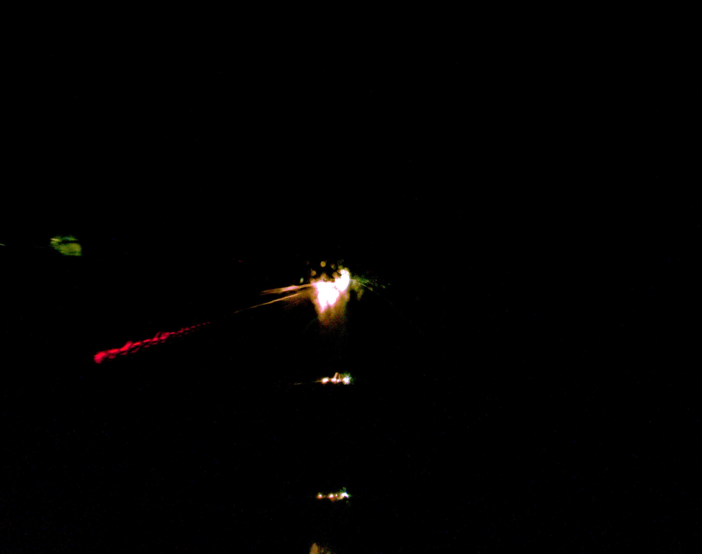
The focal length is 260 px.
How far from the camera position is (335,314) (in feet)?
35.0

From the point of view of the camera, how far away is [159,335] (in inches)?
120

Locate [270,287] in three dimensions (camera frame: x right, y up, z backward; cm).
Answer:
(-642, -94, -1986)

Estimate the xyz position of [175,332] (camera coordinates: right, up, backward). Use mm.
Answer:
(-2254, -710, -3287)

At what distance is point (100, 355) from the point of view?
7.69 ft

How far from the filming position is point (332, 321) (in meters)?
8.98

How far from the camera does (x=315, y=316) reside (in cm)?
1023

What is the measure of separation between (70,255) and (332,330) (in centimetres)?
684

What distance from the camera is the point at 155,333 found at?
9.91ft

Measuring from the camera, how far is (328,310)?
1191 centimetres

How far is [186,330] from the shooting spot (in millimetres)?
3465

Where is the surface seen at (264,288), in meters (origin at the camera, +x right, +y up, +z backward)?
(-6.39, -0.88, -18.43)

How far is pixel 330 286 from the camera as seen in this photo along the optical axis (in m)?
33.6

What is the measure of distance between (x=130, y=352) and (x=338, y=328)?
18.4 ft
